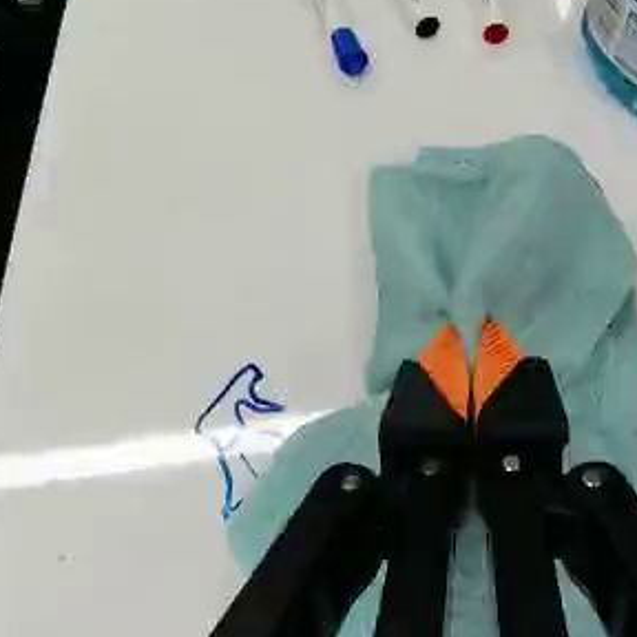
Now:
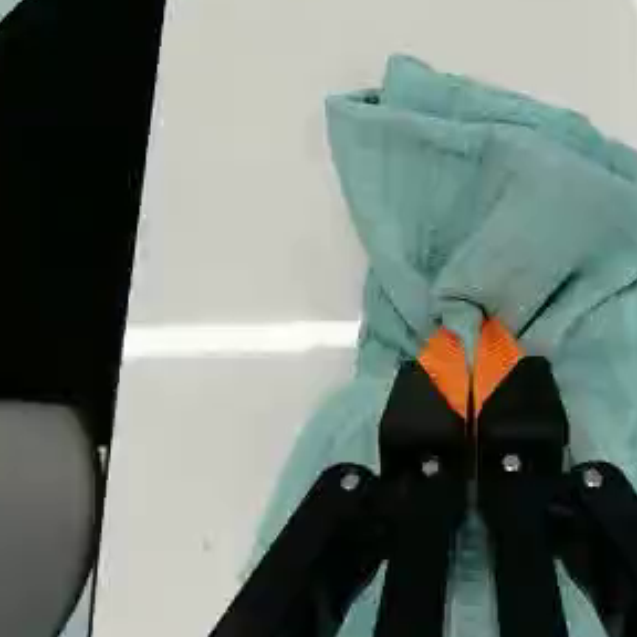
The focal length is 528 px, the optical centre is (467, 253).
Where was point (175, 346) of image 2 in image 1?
[14, 470]
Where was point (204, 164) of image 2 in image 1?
[55, 294]
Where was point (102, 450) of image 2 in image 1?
out of view
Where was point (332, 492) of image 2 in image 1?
on the gripper
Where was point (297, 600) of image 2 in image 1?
on the gripper
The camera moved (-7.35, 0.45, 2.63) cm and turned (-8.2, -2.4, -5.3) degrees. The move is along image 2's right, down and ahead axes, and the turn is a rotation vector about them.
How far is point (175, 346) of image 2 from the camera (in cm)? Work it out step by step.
Match in image 1: (14, 470)
Lens distortion: too large to triangulate
Estimated depth: about 21.8 cm
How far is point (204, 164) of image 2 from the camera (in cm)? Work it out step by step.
Match in image 1: (55, 294)
Lens distortion: small
Corrected for the turn = (55, 294) rotated by (8.2, 2.4, 5.3) degrees = (89, 182)
Shift in x = 89 - 204 = -115 px
Pixels from centre = 89 - 467 = -378 px
Depth = (focal length * move right - pixels from centre * move ahead) / shift = (528 * (-7.35) - (-378) * 2.63) / (-115) = (-3880.8 - (-994.14)) / (-115) = -2886.66 / (-115) = 25.1 cm
